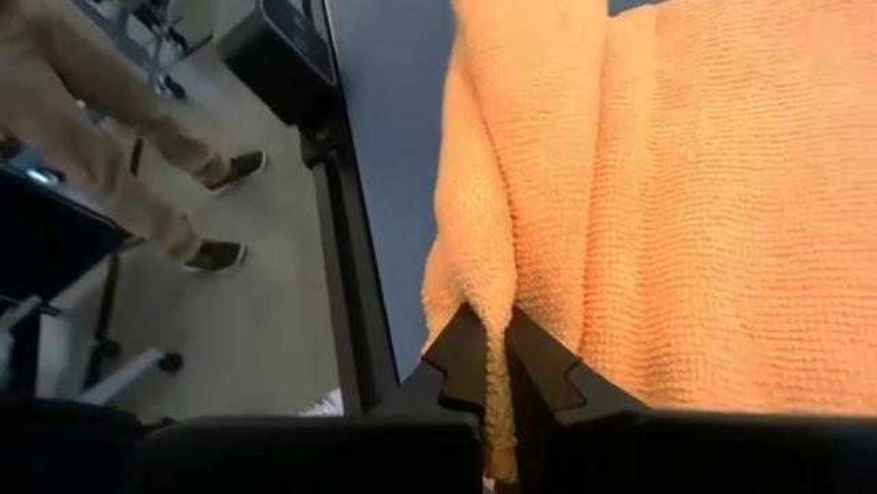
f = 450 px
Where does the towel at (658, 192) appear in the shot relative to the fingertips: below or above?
The towel at (658, 192) appears above the fingertips in the shot.
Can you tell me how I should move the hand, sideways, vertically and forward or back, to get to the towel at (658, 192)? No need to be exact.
Right: 2 inches, then up: 1 inch, then forward: 1 inch.
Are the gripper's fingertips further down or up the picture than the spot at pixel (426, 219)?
The gripper's fingertips are further down in the picture.
